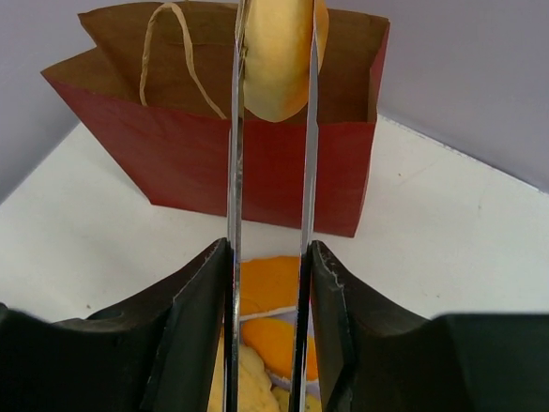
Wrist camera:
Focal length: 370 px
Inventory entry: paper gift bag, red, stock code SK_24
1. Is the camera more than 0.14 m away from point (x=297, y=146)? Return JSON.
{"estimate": true}
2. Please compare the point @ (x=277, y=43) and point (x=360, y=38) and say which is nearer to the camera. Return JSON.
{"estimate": "point @ (x=277, y=43)"}
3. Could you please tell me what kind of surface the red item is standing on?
A plain white surface
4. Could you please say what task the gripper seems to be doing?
The gripper seems to be moving a yellow-orange, bread-like item to or from a red paper bag.
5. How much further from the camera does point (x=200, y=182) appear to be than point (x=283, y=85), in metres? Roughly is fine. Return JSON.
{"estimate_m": 0.28}
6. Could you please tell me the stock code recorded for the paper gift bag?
The stock code recorded for the paper gift bag is SK_24.
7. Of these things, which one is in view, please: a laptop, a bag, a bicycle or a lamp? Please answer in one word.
Bag
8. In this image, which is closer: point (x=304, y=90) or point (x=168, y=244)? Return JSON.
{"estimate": "point (x=304, y=90)"}
